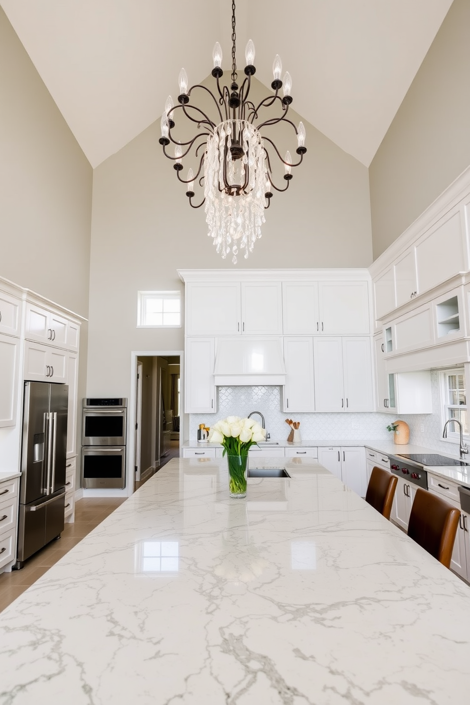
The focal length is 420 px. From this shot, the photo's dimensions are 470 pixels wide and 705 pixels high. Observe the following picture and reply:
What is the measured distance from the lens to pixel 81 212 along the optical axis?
6.14 m

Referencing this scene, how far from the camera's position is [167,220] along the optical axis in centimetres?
644

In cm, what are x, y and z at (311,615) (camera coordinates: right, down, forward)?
(19, 63, 101)

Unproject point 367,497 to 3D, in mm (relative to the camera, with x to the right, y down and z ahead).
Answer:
(848, 930, 2686)

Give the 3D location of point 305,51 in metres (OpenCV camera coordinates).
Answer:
(0.89, -3.76, 5.25)

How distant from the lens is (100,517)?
5.09 m

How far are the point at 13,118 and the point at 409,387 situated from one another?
16.8ft

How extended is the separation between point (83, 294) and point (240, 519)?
5.19 meters

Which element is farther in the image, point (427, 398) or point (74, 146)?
point (74, 146)

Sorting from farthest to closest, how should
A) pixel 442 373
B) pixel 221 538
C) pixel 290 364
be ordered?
1. pixel 290 364
2. pixel 442 373
3. pixel 221 538

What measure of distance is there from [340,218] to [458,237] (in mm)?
3262

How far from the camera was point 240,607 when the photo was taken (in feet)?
3.44

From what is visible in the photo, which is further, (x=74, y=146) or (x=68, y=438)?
(x=74, y=146)

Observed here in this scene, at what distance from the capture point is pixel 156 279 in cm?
638

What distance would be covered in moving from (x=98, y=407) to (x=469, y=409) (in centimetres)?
484

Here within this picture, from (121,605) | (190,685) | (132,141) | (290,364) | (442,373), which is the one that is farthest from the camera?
(132,141)

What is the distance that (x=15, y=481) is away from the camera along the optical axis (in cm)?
358

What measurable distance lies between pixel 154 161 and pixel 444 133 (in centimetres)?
423

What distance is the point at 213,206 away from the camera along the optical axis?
10.4ft

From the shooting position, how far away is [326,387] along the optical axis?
549cm

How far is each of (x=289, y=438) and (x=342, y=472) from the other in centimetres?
76

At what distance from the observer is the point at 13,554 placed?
3541 millimetres

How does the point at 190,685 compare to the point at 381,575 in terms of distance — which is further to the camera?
the point at 381,575
